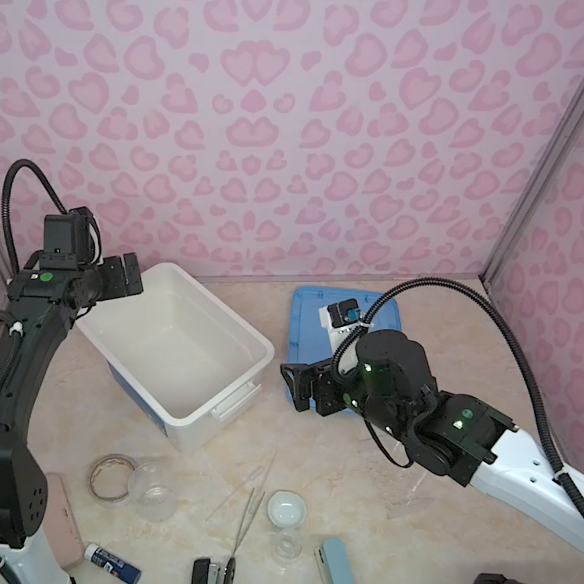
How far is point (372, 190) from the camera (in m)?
1.080
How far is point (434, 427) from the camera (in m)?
0.519
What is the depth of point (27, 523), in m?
0.497
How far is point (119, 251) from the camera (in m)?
1.202
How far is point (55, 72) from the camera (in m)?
0.894
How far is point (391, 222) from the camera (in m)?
1.146
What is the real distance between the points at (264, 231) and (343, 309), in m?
0.581
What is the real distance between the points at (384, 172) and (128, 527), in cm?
85.5
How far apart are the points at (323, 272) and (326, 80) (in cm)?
47.2
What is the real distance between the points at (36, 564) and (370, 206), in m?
0.930
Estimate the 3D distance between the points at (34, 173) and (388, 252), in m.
0.843
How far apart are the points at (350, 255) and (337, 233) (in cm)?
7.8
